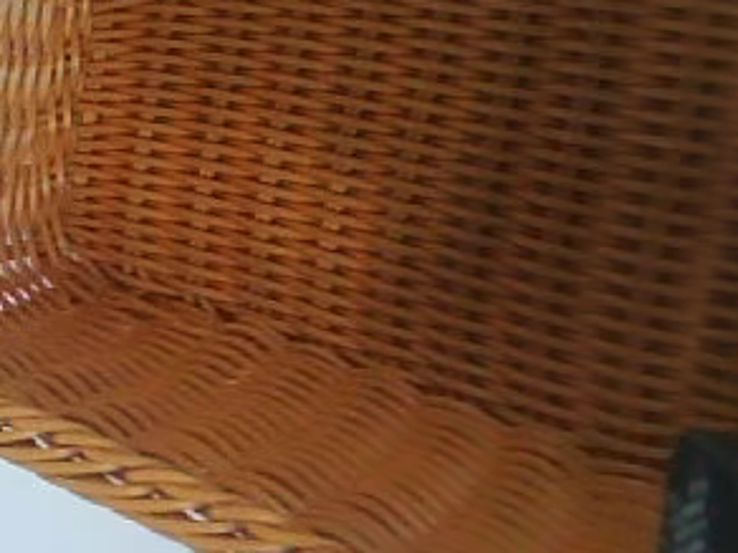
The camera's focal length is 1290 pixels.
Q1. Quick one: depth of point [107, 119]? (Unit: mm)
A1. approx. 385mm

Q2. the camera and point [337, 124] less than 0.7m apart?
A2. yep

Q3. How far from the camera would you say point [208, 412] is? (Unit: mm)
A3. approx. 305mm

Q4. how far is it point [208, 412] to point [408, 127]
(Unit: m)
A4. approx. 0.09m

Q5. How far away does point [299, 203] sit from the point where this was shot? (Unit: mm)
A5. approx. 348mm

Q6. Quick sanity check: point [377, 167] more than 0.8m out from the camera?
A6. nope

